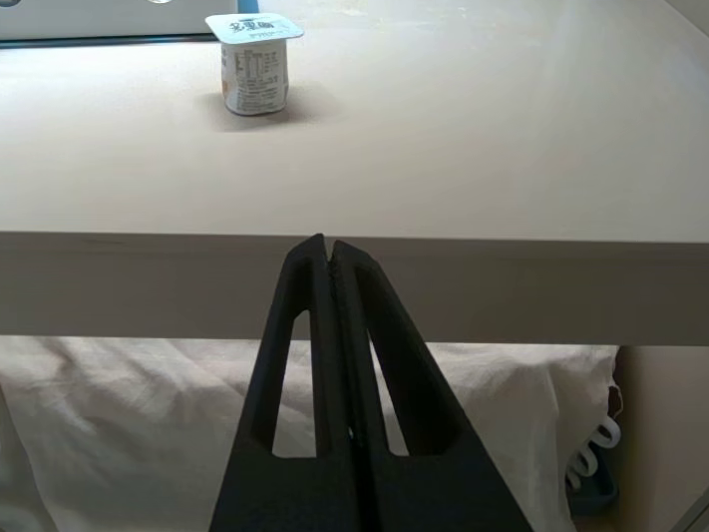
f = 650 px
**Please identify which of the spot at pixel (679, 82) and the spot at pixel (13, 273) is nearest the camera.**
the spot at pixel (13, 273)

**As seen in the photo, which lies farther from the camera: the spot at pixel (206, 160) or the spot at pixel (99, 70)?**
the spot at pixel (99, 70)

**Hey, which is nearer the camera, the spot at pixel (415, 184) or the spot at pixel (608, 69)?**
the spot at pixel (415, 184)

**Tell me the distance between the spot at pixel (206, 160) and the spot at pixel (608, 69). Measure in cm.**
37.1 centimeters

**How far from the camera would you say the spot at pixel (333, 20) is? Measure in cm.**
66.2 centimeters

